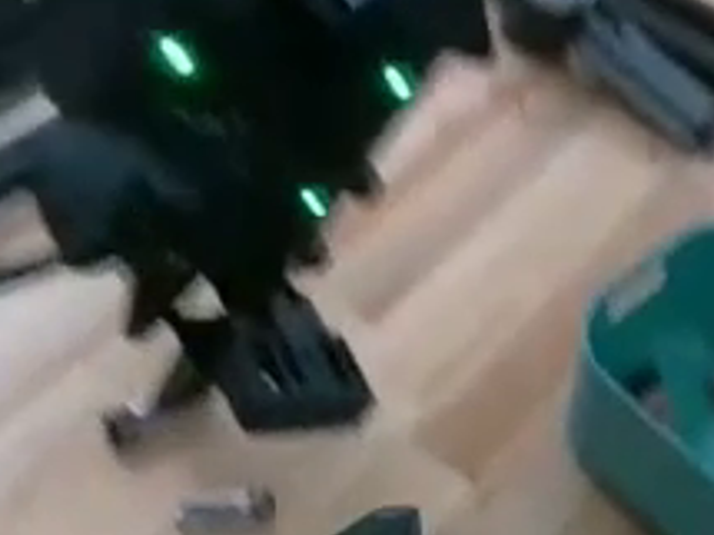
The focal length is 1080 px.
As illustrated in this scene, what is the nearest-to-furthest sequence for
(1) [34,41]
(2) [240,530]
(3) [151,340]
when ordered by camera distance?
(1) [34,41]
(2) [240,530]
(3) [151,340]

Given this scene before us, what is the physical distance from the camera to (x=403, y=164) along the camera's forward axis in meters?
0.652

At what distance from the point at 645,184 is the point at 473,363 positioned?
19.7 cm

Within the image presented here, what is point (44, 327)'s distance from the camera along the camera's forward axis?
0.540 meters

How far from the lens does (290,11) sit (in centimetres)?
34.5

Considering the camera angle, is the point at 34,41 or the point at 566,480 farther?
the point at 566,480

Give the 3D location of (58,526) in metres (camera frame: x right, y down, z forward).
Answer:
(-0.123, 0.110, 0.471)

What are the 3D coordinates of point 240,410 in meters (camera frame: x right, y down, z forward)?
(-0.040, 0.052, 0.398)

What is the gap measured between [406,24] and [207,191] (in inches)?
3.63

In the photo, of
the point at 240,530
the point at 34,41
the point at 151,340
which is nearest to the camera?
the point at 34,41

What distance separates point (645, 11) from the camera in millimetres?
781

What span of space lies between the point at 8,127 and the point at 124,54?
0.295 metres

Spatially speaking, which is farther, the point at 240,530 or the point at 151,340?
the point at 151,340

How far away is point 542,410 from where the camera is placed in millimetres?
543

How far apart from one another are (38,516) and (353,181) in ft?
0.664

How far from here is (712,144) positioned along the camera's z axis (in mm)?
699

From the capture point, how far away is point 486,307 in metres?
0.585

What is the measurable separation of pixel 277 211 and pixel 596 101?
0.384 metres

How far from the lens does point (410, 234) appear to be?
61.5 centimetres

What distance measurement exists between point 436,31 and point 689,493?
0.747 ft

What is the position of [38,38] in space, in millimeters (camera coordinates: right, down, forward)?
(-96, -70, 363)

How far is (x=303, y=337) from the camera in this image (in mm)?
421
